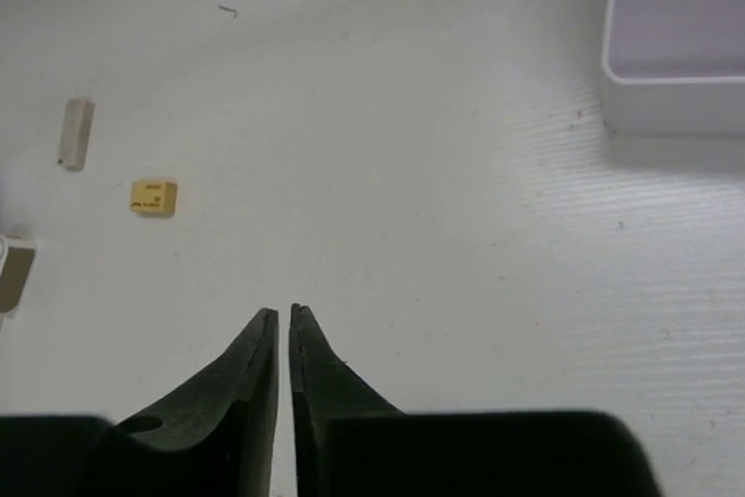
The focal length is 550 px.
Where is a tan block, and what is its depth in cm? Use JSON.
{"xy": [153, 198], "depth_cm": 38.4}
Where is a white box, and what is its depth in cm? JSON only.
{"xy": [676, 119], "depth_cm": 22.9}
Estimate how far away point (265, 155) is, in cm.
35.7
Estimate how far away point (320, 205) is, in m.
0.34
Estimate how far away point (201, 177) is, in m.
0.38
